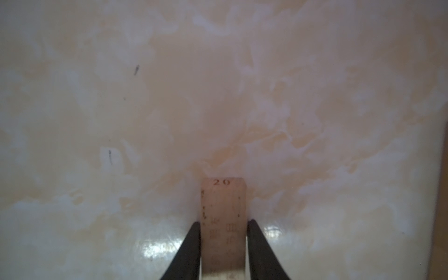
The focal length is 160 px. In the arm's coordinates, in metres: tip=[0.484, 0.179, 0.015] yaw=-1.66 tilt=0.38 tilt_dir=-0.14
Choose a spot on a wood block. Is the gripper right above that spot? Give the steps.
Wood block: pixel (224, 198)
Going straight down, the gripper lands at: (222, 230)
Gap right in the image ≈ 0.000 m
Gap up in the image ≈ 0.025 m
Image right, in the arm's axes = (cos(yaw), sin(yaw)) = (cos(-1.66), sin(-1.66)) = (-0.089, -0.996)
Image up, in the arm's axes = (-sin(yaw), cos(yaw)) = (0.996, -0.089)
Move = gap right · image right + gap up · image up = 0.000 · (-0.089, -0.996) + 0.025 · (0.996, -0.089) = (0.025, -0.002) m
Target = tip + move = (0.484, 0.179) + (0.025, -0.002) = (0.509, 0.177) m
Distance to move = √(0.025² + (-0.002)²) = 0.025 m
Lined up (within 0.02 m)? 0.025 ≥ 0.02, so no
